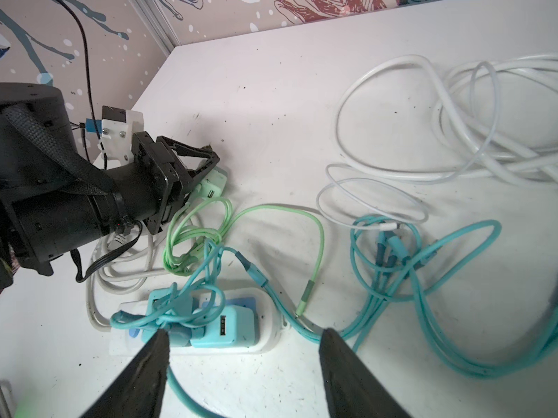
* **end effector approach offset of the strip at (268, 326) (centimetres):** 7.5
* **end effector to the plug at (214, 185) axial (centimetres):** 21.2
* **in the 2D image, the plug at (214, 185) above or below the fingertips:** above
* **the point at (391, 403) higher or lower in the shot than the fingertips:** lower
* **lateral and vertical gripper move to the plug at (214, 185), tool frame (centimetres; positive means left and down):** [+3.6, +2.4]
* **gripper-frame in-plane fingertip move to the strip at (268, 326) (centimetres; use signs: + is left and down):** [-2.1, +9.0]
